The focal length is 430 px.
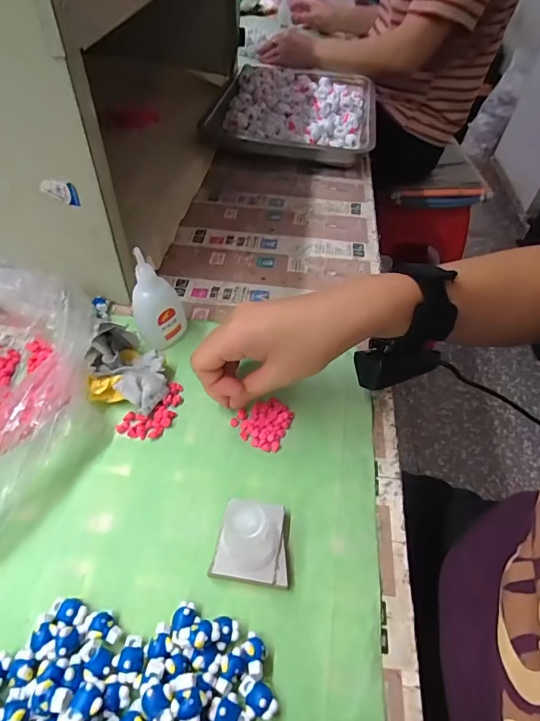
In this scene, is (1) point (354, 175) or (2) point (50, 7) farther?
(1) point (354, 175)

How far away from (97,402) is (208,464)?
0.106 m

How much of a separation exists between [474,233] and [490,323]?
132.6 cm

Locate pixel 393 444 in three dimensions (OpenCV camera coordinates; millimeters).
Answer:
(97, 66, 336)

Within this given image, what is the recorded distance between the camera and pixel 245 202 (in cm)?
56.0

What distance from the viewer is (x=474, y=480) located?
41.59 inches

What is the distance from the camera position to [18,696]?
8.74 inches

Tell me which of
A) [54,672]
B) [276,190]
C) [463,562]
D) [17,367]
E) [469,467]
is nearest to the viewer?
[54,672]

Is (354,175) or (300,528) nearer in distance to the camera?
(300,528)

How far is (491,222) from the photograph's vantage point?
1457 millimetres

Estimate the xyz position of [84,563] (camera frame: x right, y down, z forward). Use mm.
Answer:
(-119, 130, 273)

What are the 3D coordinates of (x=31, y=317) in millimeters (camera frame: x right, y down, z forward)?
(-207, -38, 370)

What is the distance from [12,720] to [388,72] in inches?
35.95

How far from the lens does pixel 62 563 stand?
10.72 inches

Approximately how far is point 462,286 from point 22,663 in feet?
1.189

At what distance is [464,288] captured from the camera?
1.040 ft

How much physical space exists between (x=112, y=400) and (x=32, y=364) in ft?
0.283

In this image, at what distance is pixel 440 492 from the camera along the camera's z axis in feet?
1.567

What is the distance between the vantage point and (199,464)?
32.0 centimetres

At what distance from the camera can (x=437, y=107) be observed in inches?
30.63

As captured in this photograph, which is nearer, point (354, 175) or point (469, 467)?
point (354, 175)

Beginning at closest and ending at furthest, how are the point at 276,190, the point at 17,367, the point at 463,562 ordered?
the point at 463,562
the point at 17,367
the point at 276,190

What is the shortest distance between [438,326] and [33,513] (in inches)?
12.43
